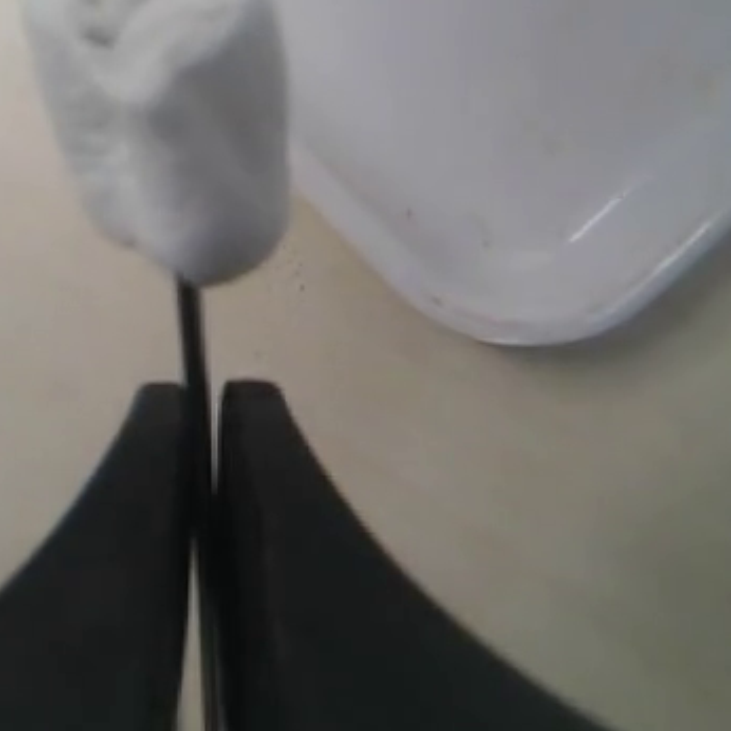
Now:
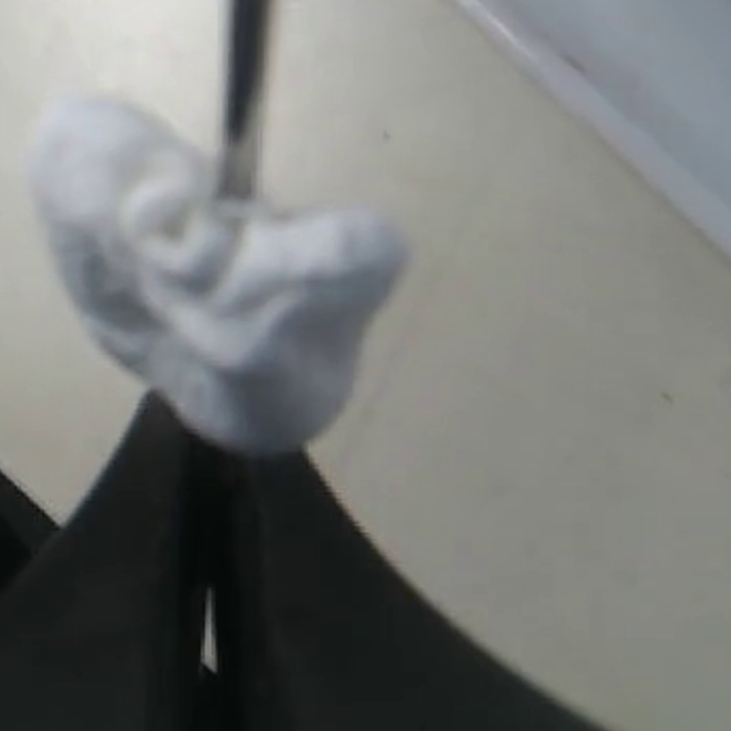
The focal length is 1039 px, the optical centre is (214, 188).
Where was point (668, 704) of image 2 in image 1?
hidden
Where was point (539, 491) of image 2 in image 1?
[64, 363]
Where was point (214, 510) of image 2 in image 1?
on the gripper
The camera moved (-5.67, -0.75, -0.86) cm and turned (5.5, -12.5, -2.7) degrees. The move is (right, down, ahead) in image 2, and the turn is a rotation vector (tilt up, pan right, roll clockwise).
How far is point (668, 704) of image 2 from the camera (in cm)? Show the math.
In image 1: hidden, so can't triangulate
Depth by eye ≈ 20.8 cm
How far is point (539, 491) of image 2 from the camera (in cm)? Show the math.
In image 1: (64, 363)
Lens distortion: small
Without the rotation = (64, 363) rotated by (-5.5, 12.5, 2.7) degrees = (281, 464)
Parallax in x = 281 − 539 = -258 px
Pixels from centre = 281 − 214 = 67 px
Depth = (focal length × move right − pixels from centre × move ahead) / parallax = (1039 × (-5.67) − 67 × (-0.86)) / (-258) = (-5891.13 − (-57.62)) / (-258) = -5833.51 / (-258) = 22.6 cm
